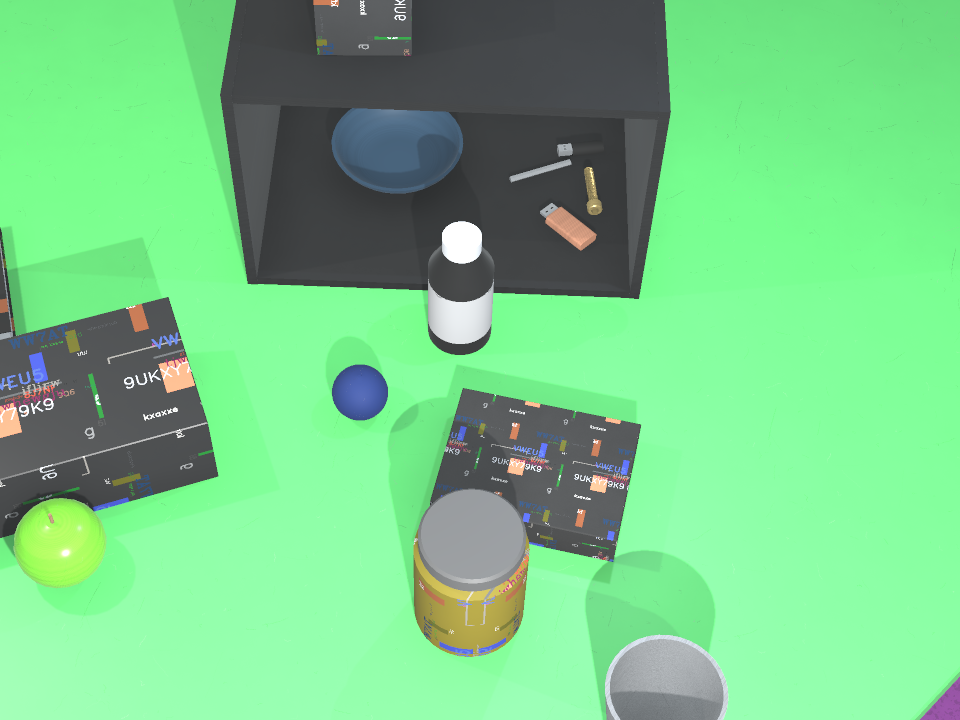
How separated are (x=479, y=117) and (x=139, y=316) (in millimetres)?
380

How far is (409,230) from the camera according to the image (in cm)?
134.9

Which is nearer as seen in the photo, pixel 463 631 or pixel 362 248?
pixel 463 631

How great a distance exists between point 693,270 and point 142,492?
1.578 feet

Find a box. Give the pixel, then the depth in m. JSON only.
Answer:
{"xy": [544, 468], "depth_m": 1.189}

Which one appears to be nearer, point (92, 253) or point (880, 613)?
point (880, 613)

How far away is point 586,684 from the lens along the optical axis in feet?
3.689

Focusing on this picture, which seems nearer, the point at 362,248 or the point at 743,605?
the point at 743,605

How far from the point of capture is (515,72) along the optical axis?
1.169 m

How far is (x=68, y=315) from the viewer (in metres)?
1.299

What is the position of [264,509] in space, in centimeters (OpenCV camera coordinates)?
(-15.9, 11.0, 119.9)

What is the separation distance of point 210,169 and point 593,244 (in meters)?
0.336

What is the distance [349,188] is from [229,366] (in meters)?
0.200

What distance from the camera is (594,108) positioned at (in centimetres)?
115.0

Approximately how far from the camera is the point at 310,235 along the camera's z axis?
52.89 inches

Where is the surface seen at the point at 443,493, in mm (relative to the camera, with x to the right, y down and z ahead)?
(-26, 96, 1174)

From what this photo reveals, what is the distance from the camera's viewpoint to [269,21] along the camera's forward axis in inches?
46.99

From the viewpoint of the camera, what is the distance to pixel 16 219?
1356 mm
